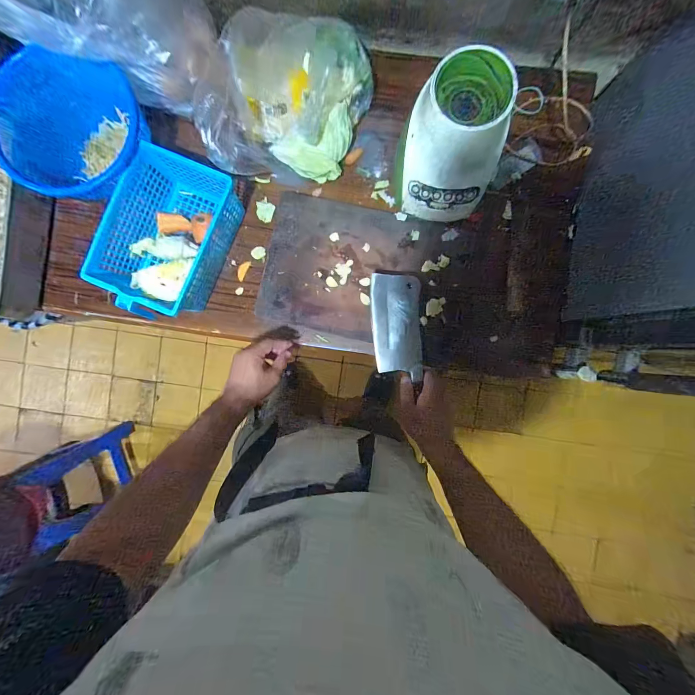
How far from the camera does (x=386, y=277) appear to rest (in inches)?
21.23

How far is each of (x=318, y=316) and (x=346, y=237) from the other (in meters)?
0.158

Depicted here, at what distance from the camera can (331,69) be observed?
1.634ft

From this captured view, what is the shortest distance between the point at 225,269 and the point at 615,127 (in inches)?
28.38

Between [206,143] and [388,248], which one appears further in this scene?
[388,248]

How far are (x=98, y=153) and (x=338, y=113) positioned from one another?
462 millimetres

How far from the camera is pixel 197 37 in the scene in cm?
52.7

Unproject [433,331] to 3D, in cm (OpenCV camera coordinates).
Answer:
(16.1, -3.0, 57.9)

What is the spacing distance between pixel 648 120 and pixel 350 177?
468 millimetres

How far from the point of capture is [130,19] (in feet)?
1.508

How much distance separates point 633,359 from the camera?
464 millimetres

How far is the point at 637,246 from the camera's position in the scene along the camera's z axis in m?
0.475

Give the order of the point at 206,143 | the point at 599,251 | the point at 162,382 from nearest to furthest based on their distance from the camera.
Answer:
the point at 206,143
the point at 599,251
the point at 162,382

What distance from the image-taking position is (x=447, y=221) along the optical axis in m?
0.557

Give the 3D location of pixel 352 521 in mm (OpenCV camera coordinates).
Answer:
(4, 144, 258)

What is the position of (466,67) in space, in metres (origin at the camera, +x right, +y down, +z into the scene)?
(0.164, -0.387, 0.427)

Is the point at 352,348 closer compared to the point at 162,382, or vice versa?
the point at 352,348

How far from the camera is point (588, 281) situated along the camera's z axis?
21.74 inches

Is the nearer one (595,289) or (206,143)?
(206,143)

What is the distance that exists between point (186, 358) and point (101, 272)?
3.114 ft

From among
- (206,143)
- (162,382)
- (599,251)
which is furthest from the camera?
(162,382)

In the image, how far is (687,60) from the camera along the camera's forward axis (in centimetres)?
41.5

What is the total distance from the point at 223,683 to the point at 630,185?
2.444 ft
